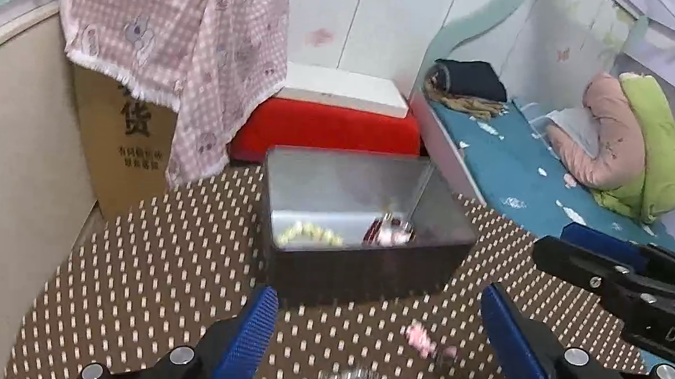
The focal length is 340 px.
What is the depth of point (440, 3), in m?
1.341
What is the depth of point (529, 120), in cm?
162.4
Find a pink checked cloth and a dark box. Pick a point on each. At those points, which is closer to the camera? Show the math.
Pink checked cloth: pixel (188, 25), depth ≈ 57.8 cm
Dark box: pixel (339, 192), depth ≈ 28.9 cm
Comparison: 28.9 < 57.8
Answer: dark box
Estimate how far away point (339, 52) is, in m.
1.442
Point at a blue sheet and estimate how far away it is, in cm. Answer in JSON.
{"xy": [517, 172], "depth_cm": 115.1}
